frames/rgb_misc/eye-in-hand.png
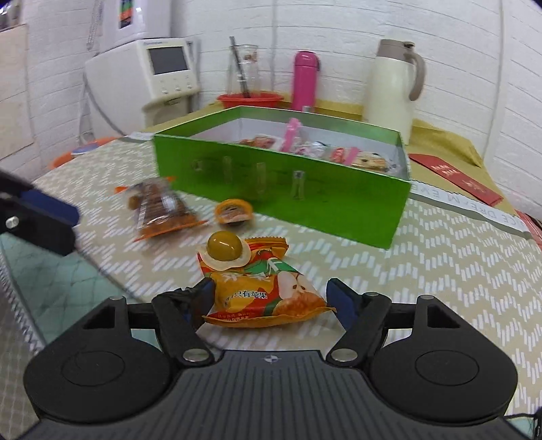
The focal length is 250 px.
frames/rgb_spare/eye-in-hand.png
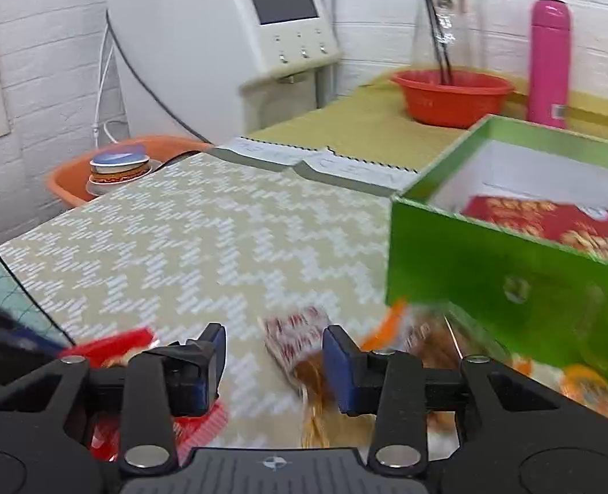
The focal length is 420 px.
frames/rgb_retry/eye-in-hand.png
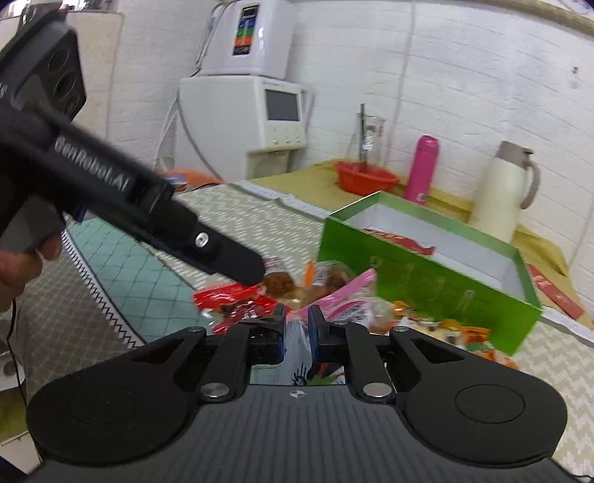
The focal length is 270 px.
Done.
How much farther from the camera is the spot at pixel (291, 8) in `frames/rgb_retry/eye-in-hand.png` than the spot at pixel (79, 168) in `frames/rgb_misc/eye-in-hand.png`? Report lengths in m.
0.284 m
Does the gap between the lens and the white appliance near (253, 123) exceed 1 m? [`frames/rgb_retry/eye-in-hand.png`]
no
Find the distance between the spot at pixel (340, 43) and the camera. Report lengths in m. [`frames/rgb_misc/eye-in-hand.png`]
approx. 0.556 m
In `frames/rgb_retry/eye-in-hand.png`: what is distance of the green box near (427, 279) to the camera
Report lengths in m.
approx. 0.269 m
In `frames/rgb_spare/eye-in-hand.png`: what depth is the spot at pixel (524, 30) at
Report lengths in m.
approx. 0.554 m
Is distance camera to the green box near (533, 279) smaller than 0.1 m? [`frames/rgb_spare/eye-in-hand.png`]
no
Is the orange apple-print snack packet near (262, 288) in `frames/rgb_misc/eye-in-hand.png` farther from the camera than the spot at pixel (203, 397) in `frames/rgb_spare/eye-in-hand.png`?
yes
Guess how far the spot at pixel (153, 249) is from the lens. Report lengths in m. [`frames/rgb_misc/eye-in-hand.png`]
approx. 0.205 m
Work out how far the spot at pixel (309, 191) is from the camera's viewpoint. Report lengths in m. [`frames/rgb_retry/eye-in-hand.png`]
approx. 0.644 m
